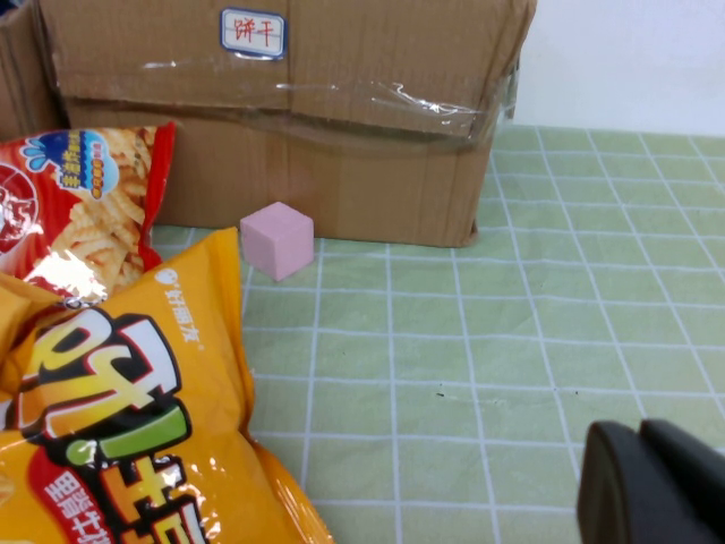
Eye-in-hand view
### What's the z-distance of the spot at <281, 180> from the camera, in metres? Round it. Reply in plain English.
The spot at <281, 180> is at a depth of 0.52 m.

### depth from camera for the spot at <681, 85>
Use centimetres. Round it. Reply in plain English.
The range from the camera to the spot at <681, 85> is 70 cm.

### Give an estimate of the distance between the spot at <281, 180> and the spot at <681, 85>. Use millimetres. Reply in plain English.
The direct distance between the spot at <281, 180> and the spot at <681, 85> works out to 442 mm.

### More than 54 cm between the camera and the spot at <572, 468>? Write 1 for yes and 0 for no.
0

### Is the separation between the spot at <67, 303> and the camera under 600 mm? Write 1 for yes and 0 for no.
1

